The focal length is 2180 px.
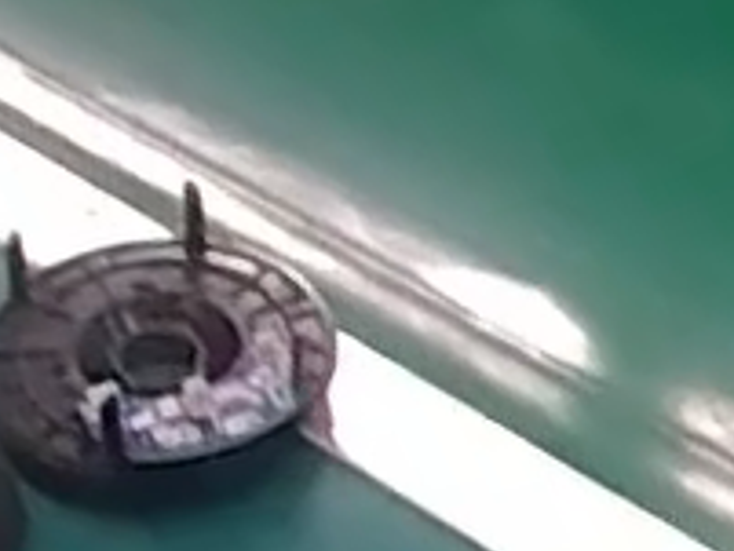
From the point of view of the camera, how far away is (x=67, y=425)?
2.030ft

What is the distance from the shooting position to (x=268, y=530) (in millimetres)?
597

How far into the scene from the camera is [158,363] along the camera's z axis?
0.65 m

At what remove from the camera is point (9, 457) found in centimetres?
61.0

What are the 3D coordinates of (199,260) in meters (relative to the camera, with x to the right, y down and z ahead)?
(-0.050, -0.004, 0.655)

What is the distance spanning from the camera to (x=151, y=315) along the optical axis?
0.65 metres

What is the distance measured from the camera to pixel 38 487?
0.61 m

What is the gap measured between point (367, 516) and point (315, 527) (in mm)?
15

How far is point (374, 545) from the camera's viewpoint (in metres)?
0.59

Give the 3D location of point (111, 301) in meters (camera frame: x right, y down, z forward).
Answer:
(-0.077, 0.008, 0.659)

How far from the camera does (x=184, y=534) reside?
23.50 inches

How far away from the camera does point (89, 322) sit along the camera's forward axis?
655 millimetres

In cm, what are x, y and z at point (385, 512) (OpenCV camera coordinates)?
(0.5, 6.6, 60.1)
